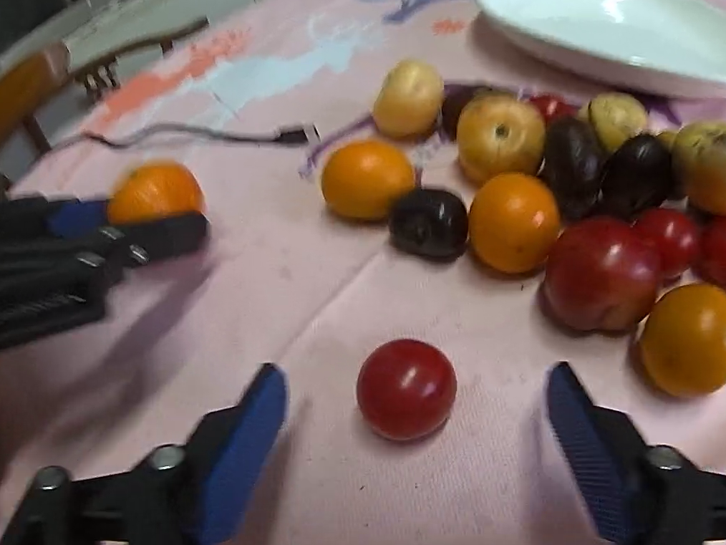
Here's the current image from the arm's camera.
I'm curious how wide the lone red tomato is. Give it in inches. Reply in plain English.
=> The true width of the lone red tomato is 1.2 inches.
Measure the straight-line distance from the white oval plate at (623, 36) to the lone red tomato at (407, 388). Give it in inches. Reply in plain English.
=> Straight-line distance, the white oval plate to the lone red tomato: 13.6 inches.
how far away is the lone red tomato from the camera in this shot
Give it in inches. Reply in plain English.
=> Measured from the camera, the lone red tomato is 4.8 inches away.
